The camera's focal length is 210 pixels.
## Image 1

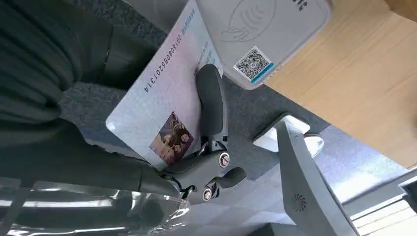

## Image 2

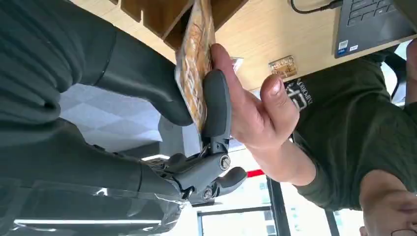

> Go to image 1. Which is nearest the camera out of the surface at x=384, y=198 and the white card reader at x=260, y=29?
The white card reader at x=260, y=29, it seems.
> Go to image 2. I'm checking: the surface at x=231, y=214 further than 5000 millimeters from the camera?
nope
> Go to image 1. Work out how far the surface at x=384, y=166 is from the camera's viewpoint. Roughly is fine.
That's 2224 millimeters.
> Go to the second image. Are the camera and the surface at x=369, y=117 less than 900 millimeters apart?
yep
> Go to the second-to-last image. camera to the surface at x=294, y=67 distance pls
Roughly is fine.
Approximately 209 millimeters.
